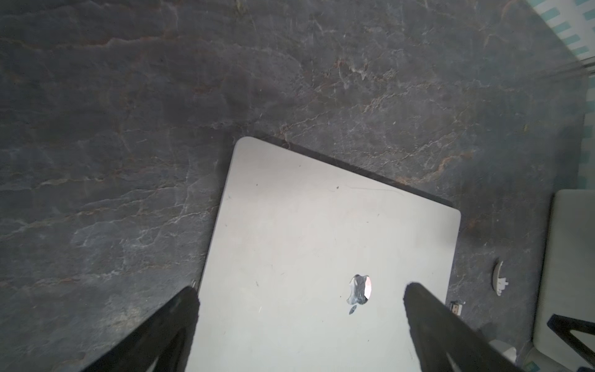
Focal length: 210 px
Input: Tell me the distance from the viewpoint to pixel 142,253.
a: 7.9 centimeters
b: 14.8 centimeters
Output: b
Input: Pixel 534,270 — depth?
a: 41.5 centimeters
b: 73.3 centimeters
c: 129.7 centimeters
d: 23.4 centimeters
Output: a
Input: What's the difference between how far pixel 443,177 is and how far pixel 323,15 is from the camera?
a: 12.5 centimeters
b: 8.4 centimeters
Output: b
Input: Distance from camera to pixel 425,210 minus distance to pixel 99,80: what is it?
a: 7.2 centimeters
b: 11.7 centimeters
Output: b
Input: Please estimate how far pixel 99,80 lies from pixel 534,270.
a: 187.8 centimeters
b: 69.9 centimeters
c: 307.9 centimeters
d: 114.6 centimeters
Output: b
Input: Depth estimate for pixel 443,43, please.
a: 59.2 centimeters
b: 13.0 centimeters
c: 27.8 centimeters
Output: c
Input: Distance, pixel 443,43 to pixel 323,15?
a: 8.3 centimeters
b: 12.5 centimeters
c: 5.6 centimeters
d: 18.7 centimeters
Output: d
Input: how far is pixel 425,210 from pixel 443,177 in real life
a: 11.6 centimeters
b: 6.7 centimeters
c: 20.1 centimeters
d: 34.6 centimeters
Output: b
